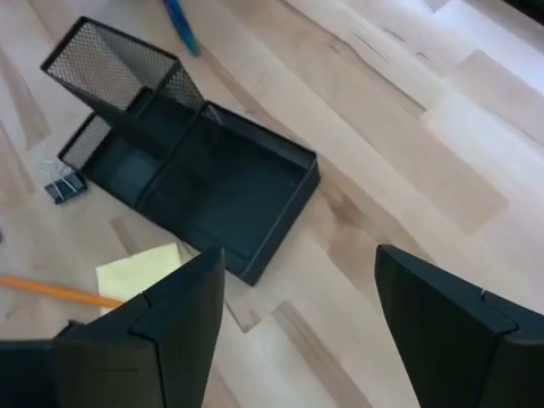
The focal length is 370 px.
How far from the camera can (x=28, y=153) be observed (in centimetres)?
37.7

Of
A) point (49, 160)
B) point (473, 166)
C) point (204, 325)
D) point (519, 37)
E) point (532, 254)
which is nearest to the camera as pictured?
point (204, 325)

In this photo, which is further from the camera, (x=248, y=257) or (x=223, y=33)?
(x=223, y=33)

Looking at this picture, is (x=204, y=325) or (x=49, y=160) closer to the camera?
(x=204, y=325)

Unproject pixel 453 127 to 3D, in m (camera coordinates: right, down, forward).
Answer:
(0.150, -0.063, 0.302)

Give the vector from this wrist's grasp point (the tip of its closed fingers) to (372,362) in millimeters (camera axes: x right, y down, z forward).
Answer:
(60, 94, 151)

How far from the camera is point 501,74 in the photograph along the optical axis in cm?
30.9

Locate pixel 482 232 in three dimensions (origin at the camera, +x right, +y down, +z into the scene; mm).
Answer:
(157, 22, 273)

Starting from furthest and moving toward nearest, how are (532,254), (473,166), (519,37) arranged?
(519,37) > (473,166) > (532,254)

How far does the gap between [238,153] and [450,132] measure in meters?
0.18

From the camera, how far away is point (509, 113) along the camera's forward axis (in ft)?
0.97

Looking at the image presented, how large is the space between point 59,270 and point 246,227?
17.5cm

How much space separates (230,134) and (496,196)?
0.731 ft

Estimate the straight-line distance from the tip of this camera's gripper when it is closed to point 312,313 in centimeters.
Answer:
18.2

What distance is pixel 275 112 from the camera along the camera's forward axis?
33.8 cm

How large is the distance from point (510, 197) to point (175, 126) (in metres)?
0.26

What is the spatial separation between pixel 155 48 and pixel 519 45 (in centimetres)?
30.1

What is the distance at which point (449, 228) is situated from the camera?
0.913 feet

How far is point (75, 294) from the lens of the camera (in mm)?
313

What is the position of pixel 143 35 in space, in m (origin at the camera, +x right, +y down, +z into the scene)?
(-0.140, -0.184, 0.399)

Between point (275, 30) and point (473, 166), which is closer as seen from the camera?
point (473, 166)

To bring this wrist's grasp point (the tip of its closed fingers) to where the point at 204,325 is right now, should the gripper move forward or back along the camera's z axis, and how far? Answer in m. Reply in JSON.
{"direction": "back", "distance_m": 0.026}

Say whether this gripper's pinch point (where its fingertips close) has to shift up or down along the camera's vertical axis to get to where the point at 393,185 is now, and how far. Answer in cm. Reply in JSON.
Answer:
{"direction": "up", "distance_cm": 3.3}

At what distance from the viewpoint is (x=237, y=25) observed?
37.9 centimetres

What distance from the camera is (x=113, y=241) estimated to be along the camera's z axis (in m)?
0.33

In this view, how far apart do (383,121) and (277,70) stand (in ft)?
0.37

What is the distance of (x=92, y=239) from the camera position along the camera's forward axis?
33.2 centimetres
